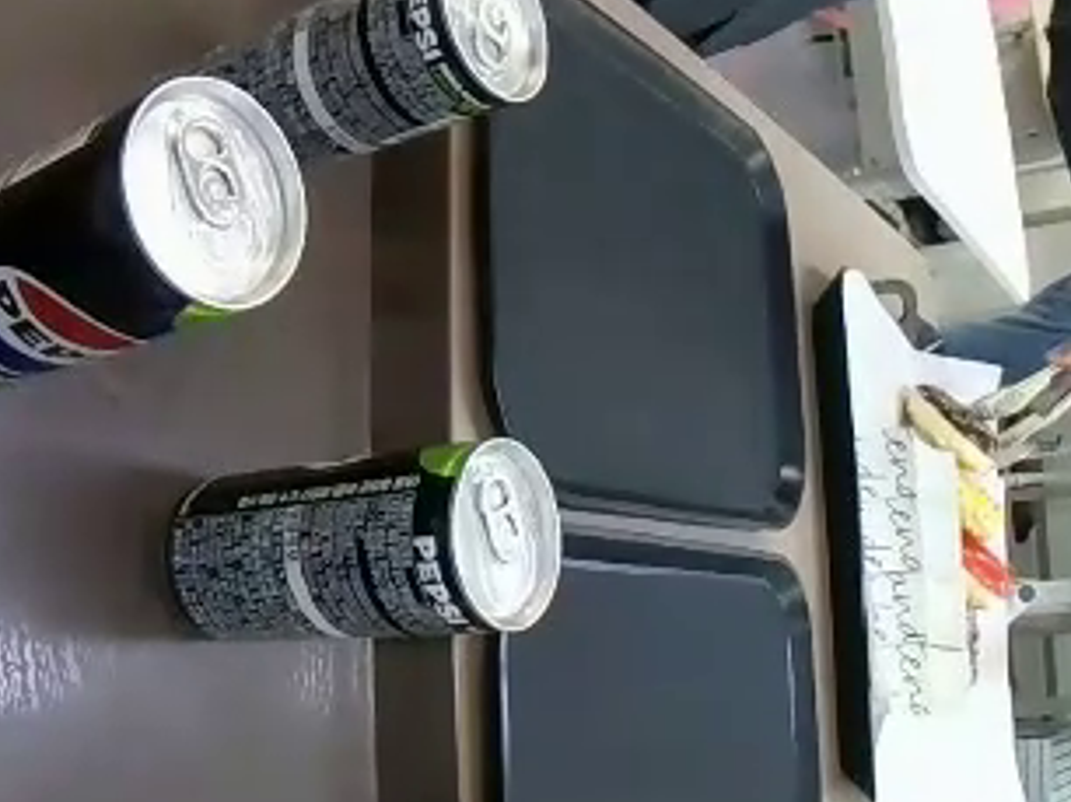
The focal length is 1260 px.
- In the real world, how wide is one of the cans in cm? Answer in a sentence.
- A gripper closing on one of the cans needs an opening of about 4.9 centimetres.
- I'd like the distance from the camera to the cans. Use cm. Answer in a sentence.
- The cans have a depth from the camera of 32.2 centimetres.
